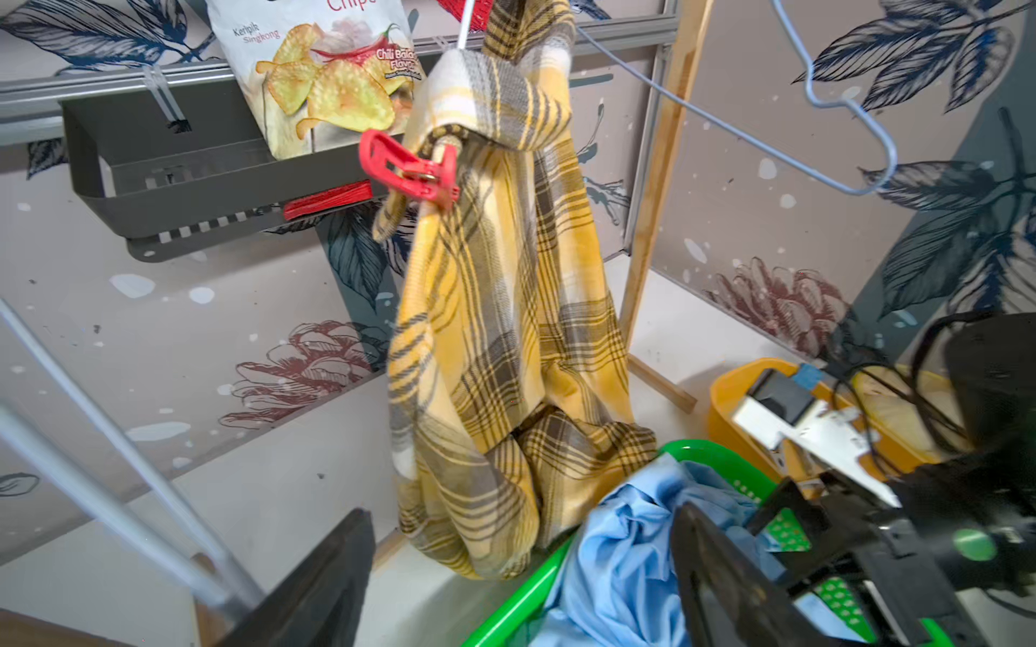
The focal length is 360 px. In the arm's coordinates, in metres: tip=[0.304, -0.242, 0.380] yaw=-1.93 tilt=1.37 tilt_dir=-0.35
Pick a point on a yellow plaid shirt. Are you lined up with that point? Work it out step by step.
Yellow plaid shirt: pixel (504, 336)
Going straight down, the gripper lands: below the picture
Error right in the picture ≈ -0.010 m
Error up in the picture ≈ 0.164 m
Picture right, in the arm's axes = (cos(yaw), sin(yaw)) = (cos(-1.93), sin(-1.93)) = (-0.352, -0.936)
Picture up, in the arm's axes = (-sin(yaw), cos(yaw)) = (0.936, -0.352)
Move = error right * picture right + error up * picture up = -0.010 * (-0.352, -0.936) + 0.164 * (0.936, -0.352) = (0.157, -0.048) m
Goal = tip + move = (0.304, -0.242) + (0.157, -0.048) = (0.461, -0.290) m
Distance to move = sqrt(0.157^2 + (-0.048)^2) = 0.164 m
Lined up (within 0.02 m)? 0.164 >= 0.02, so no
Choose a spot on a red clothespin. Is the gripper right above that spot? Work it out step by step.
Red clothespin: pixel (411, 170)
Going straight down, the gripper lands: below the picture
Error right in the picture ≈ -0.035 m
Error up in the picture ≈ 0.084 m
Picture right, in the arm's axes = (cos(yaw), sin(yaw)) = (cos(-1.93), sin(-1.93)) = (-0.352, -0.936)
Picture up, in the arm's axes = (-sin(yaw), cos(yaw)) = (0.936, -0.352)
Move = error right * picture right + error up * picture up = -0.035 * (-0.352, -0.936) + 0.084 * (0.936, -0.352) = (0.091, 0.003) m
Goal = tip + move = (0.304, -0.242) + (0.091, 0.003) = (0.395, -0.239) m
Distance to move = sqrt(0.091^2 + 0.003^2) = 0.091 m
Lined up (within 0.02 m)? 0.091 >= 0.02, so no
